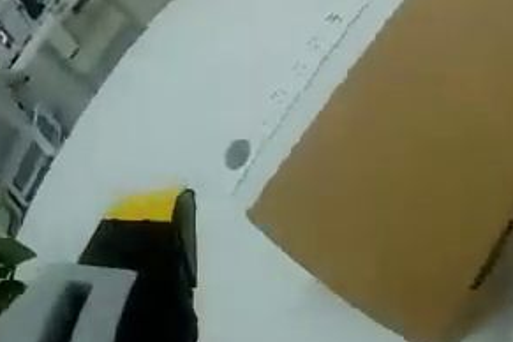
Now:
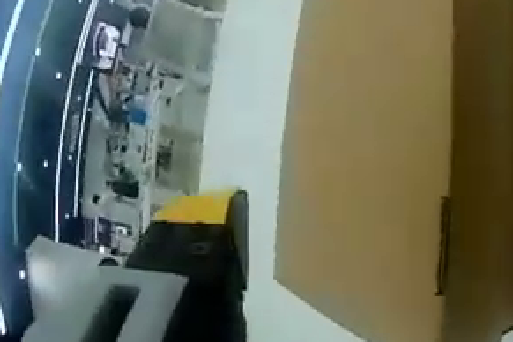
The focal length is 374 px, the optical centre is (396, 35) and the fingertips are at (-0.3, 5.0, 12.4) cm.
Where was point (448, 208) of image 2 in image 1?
[510, 229]
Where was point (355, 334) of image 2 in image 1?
[341, 297]
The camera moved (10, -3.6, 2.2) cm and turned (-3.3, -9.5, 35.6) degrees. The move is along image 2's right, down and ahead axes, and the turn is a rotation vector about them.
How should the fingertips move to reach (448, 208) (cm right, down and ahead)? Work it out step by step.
Same point in image 1: (510, 229)
Lens distortion: too large to triangulate
Depth by eye: about 12.7 cm
Right of the camera: about 1.9 cm
Down from the camera: about 6.4 cm
Offset = (right, down, depth) - fingertips = (1.9, 6.4, 12.7) - (-0.3, 5.0, 12.4) = (2.2, 1.4, 0.3) cm
Between the fingers? maybe
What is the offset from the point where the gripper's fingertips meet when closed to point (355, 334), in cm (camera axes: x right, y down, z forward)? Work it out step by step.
Same point in image 1: (341, 297)
Lens distortion: too large to triangulate
Depth by eye: about 13.8 cm
Right of the camera: about -2.0 cm
Down from the camera: about 14.5 cm
Offset = (right, down, depth) - fingertips = (-2.0, 14.5, 13.8) - (-0.3, 5.0, 12.4) = (-1.7, 9.5, 1.4) cm
Between the fingers? no
